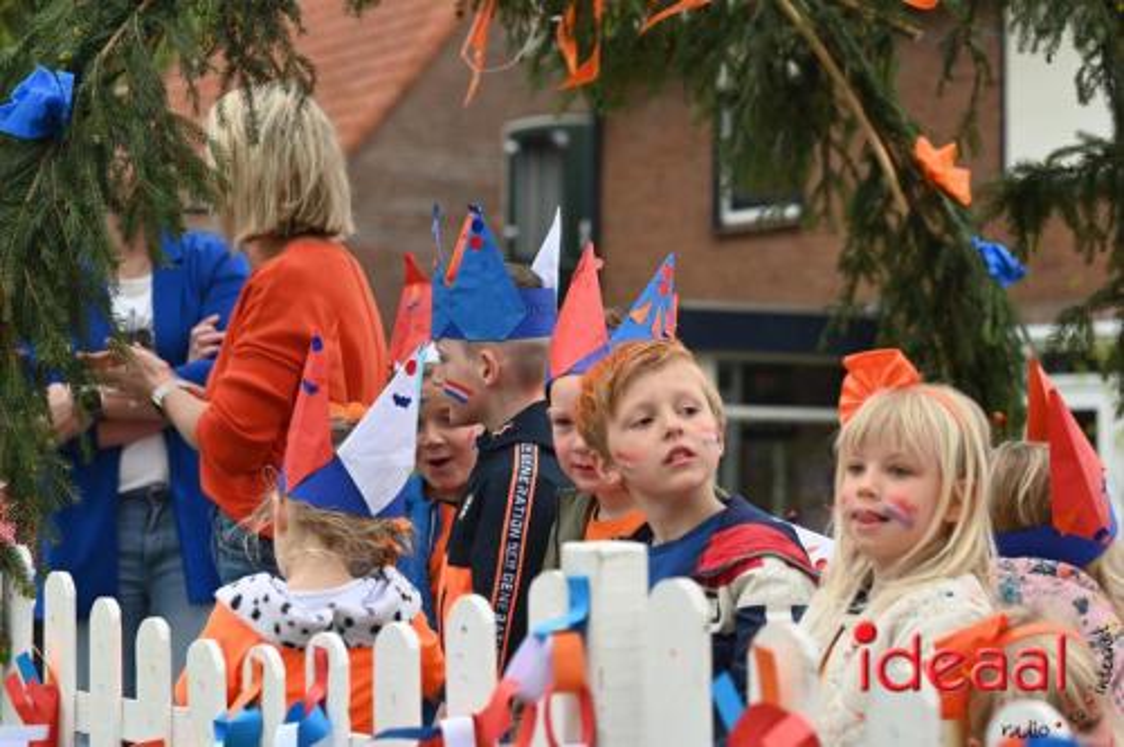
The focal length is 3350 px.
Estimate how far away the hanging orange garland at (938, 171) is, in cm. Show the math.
Endpoints: (924, 135), (965, 206)
Actual size ≈ 24.8 cm
Size in the image = √((965 − 924)² + (206 − 135)²) = 82 px
Distance from the camera = focal length × actual size ÷ size in the image = 3350 × 24.8 ÷ 82 = 1013.2 cm
